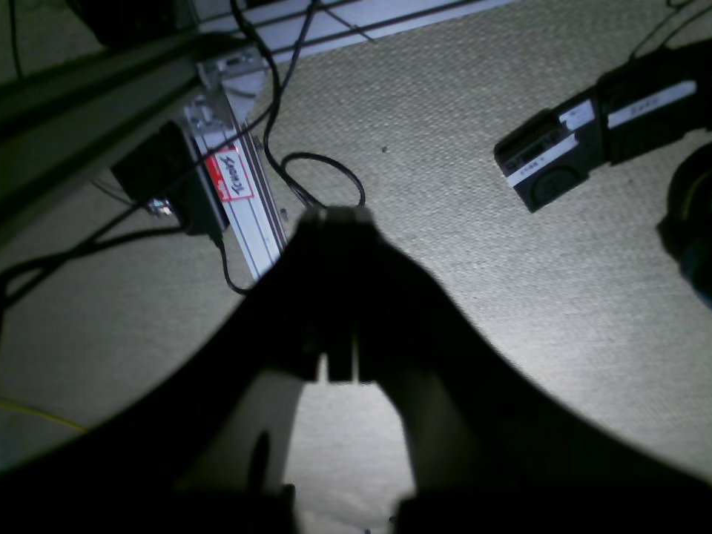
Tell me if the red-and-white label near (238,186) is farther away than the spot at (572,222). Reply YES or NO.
NO
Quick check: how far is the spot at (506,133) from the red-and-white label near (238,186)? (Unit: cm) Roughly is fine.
about 41 cm
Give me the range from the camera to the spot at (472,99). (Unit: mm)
about 586 mm
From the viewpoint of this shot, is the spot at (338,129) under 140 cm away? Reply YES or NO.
YES
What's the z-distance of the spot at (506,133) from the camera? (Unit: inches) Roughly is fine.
about 24 in
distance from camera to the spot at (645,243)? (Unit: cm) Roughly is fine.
about 72 cm
